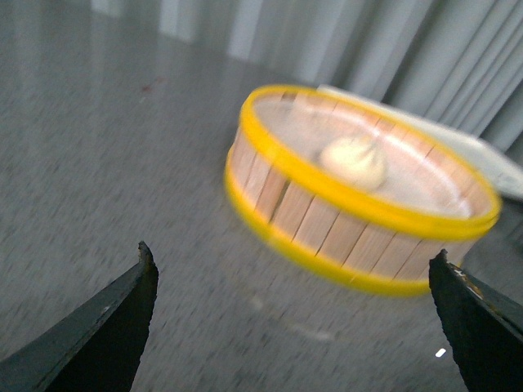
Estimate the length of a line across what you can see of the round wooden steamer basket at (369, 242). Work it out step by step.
Physical size ≈ 18.0 cm
Edges: (236, 136), (466, 251)
Size in the image = √((466 − 236)² + (251 − 136)²) = 257 px
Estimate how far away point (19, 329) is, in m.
0.136
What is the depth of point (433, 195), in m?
0.313
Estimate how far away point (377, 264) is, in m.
0.205
